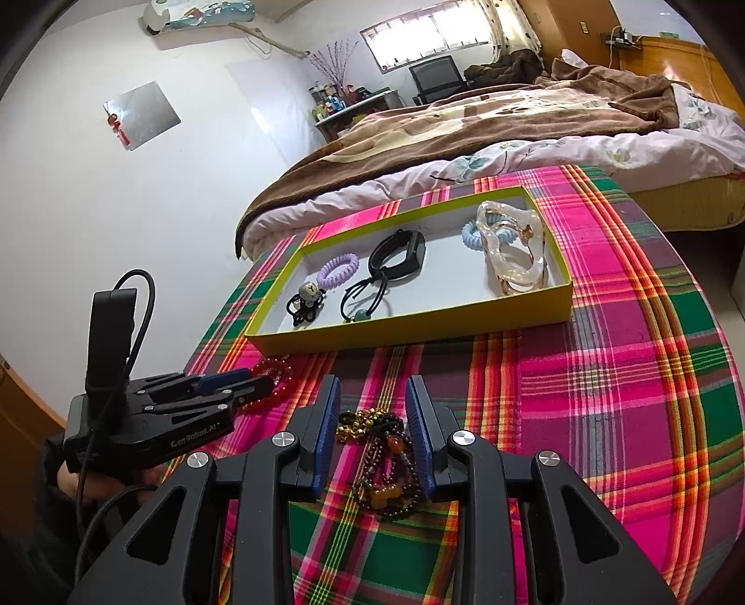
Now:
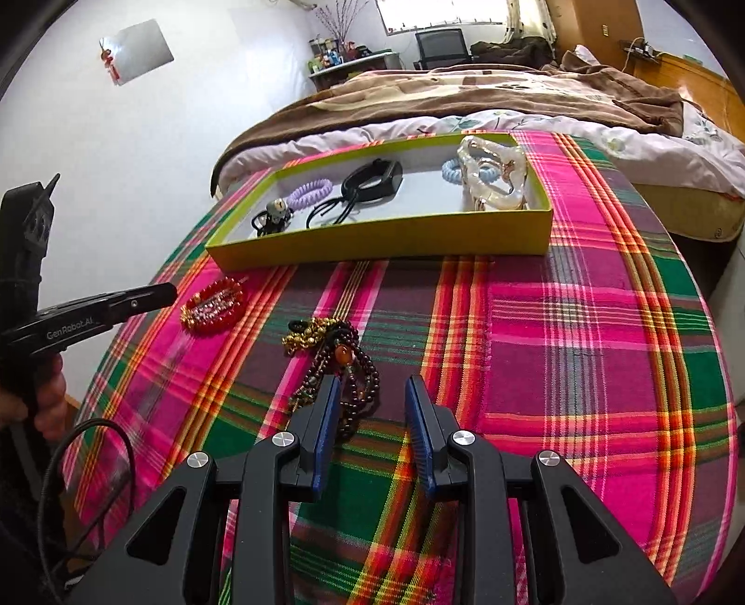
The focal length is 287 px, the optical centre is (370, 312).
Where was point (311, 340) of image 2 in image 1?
[360, 431]
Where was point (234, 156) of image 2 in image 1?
[255, 219]
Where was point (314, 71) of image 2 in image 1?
[319, 119]
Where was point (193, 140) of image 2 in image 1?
[211, 201]
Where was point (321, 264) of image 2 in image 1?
[360, 350]
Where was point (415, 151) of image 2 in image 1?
[434, 216]
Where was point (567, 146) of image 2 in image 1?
[578, 180]
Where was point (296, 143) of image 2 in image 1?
[314, 202]
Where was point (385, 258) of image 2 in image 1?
[420, 342]
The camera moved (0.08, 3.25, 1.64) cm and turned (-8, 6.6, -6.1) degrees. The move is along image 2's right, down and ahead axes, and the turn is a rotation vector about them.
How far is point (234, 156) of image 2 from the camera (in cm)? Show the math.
Same point in image 1: (255, 219)
Lens distortion: too large to triangulate
Estimated depth ≈ 73.0 cm
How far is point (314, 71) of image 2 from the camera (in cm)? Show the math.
Same point in image 1: (319, 119)
Lens distortion: too large to triangulate
Estimated depth ≈ 186.6 cm
